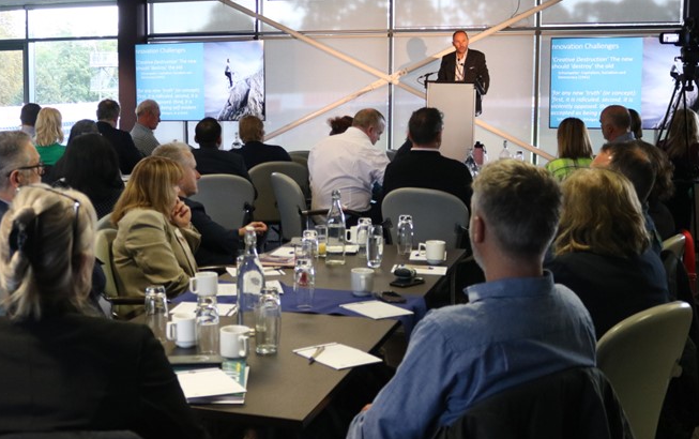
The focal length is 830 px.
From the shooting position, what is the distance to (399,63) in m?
11.2

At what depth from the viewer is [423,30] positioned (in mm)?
11136

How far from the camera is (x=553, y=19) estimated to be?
35.3ft

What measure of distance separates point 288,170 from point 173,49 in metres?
5.26

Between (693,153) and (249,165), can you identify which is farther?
(249,165)

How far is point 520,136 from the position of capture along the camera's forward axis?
11.0m

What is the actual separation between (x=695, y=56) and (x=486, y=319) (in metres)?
4.91

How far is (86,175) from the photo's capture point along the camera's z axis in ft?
15.2

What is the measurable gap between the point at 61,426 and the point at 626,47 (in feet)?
32.4

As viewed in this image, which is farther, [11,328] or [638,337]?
[638,337]

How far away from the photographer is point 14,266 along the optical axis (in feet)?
5.60

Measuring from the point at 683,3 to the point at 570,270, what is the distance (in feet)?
29.4

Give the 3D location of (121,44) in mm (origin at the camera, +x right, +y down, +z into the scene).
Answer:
(-3340, -2563, 12104)

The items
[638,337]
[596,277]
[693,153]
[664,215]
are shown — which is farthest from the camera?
[693,153]

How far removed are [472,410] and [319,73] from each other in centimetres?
1016

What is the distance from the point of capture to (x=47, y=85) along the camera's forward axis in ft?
42.7

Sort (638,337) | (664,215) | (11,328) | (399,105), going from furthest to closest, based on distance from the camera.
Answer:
1. (399,105)
2. (664,215)
3. (638,337)
4. (11,328)

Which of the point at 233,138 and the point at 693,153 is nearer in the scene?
the point at 693,153

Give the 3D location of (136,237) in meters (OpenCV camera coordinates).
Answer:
(-0.91, 0.08, 3.52)

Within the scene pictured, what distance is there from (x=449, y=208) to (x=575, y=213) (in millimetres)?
2262

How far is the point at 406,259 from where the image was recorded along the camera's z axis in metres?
4.13

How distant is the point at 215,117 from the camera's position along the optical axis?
11.6 meters

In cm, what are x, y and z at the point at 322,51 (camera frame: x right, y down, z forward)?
(-37, -233, 1149)
